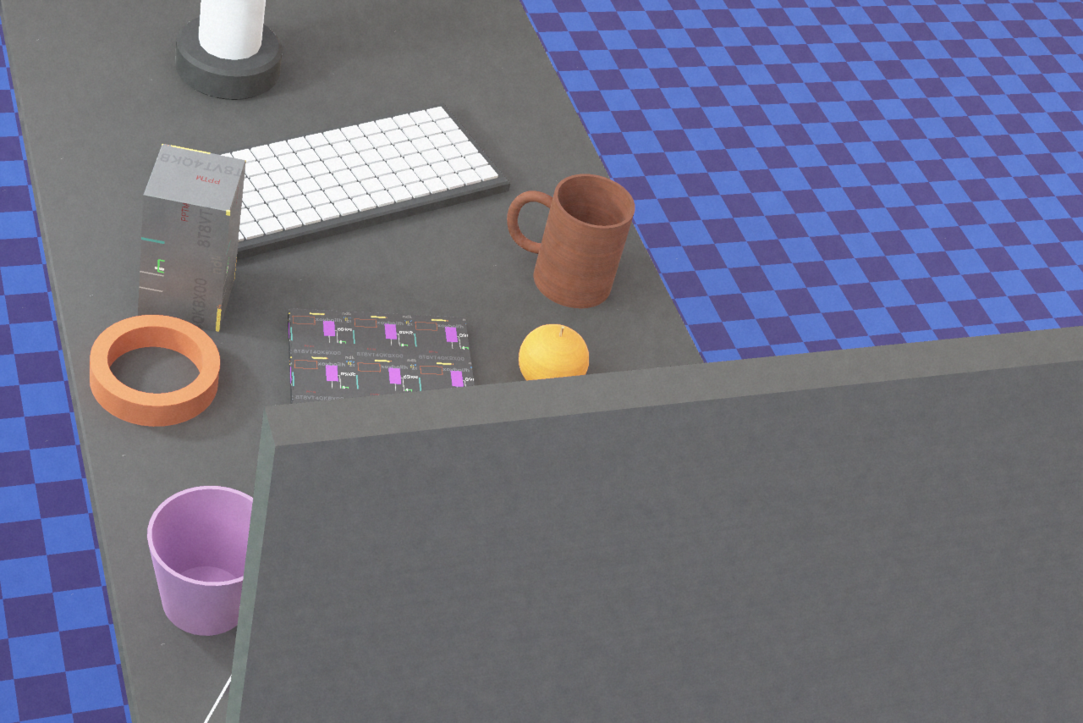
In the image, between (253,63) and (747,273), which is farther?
(747,273)

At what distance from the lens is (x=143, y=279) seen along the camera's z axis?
4.767 feet

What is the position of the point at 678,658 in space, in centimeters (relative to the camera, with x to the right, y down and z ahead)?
(6.6, 14.3, 84.8)

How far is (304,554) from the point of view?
0.697m

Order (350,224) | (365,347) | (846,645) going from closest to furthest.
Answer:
(846,645) < (365,347) < (350,224)

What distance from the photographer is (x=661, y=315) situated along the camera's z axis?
63.51 inches

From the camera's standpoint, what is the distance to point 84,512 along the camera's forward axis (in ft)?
7.337

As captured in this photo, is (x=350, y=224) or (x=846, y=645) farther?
(x=350, y=224)

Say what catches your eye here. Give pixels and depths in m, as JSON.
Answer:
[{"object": "cup", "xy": [200, 552], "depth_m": 1.302}, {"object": "keyboard", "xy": [359, 177], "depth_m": 1.641}]

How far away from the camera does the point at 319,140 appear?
1668mm

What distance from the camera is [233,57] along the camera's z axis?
1.699 meters

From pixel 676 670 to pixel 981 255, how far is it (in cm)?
225.4

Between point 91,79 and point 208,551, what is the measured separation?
0.598 metres

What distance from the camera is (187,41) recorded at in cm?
170.6

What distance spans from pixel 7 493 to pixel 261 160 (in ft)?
2.673

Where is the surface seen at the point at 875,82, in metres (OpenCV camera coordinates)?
(0.624, -0.521, 3.292)

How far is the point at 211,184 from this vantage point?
141.3 cm

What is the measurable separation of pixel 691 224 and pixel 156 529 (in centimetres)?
175.3
